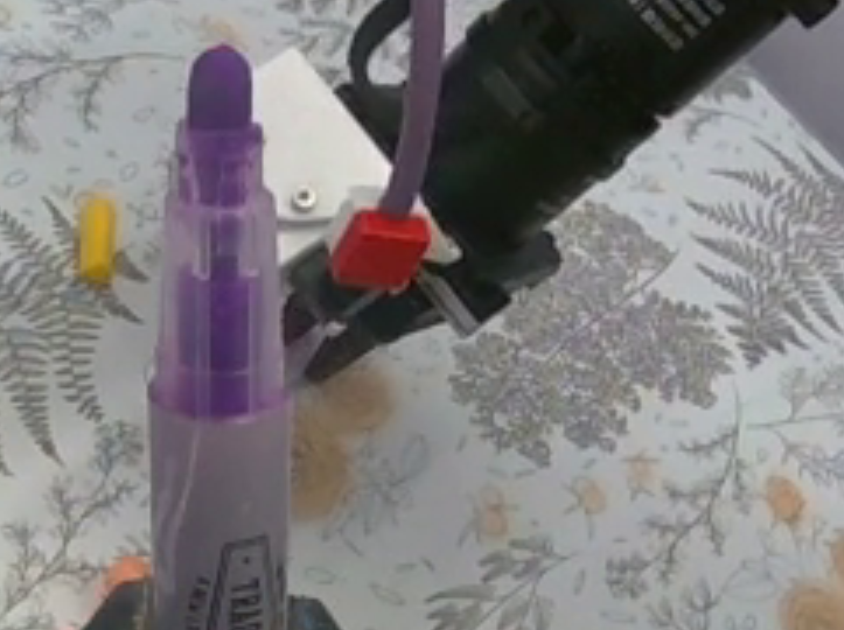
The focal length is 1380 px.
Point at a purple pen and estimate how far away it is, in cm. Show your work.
Location: (218, 358)
Endpoints: (155, 567), (285, 567)
Size in pixels = 285 - 155 = 130 px
Real size ≈ 1.0 cm
Distance = focal length × real size / size in pixels = 1380 × 1.0 / 130 = 10.6 cm
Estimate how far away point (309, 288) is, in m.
0.33
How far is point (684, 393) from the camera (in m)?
0.56
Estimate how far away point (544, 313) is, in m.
0.56
